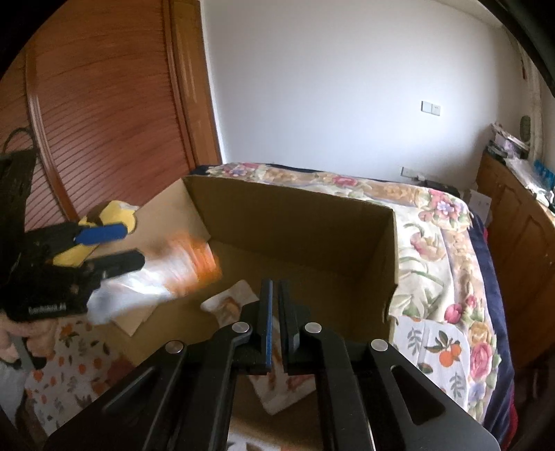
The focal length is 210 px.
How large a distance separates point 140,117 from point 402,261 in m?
1.166

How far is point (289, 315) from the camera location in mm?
88

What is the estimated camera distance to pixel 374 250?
0.802 ft

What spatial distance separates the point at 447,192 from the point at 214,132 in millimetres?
2225

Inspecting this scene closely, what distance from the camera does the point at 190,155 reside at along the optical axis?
1.052m

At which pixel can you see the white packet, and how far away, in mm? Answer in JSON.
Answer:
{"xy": [228, 301], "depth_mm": 256}

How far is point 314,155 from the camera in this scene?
1.829 m

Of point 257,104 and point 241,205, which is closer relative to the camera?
point 241,205

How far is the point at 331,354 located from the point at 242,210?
25.6 centimetres

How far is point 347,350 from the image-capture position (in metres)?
0.069

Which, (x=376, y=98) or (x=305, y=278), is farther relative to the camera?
(x=376, y=98)

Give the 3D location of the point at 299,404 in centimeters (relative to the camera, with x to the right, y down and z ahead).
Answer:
(2.7, 17.7, 16.2)

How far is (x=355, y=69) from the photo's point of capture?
1198 millimetres

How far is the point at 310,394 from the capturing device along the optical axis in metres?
0.168

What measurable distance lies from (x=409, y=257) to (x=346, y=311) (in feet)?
1.745

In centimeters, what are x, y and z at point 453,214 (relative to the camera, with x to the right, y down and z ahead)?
(86.8, -7.3, 74.7)

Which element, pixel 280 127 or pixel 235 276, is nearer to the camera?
pixel 235 276

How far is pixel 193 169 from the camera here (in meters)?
1.085
